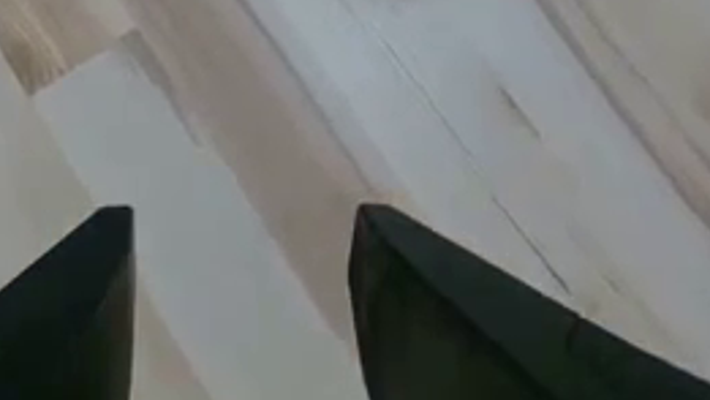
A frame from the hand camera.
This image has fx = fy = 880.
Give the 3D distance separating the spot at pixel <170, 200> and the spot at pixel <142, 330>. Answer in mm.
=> roughly 42 mm
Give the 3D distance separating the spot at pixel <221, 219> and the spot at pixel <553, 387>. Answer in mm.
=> roughly 223 mm
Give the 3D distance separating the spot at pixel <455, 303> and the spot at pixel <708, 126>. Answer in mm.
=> roughly 239 mm
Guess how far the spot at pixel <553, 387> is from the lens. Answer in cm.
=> It's 7.0 cm away.
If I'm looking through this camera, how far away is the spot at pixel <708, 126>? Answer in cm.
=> Roughly 29.9 cm from the viewpoint.
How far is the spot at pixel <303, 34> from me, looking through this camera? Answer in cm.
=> Approximately 29.1 cm.
